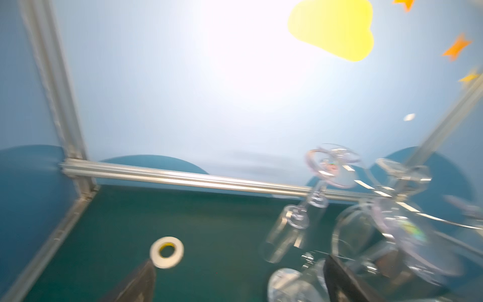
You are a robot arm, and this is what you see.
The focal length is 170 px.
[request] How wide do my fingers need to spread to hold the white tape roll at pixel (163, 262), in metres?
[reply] 0.076 m
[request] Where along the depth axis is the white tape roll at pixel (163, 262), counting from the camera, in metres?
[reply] 0.392 m
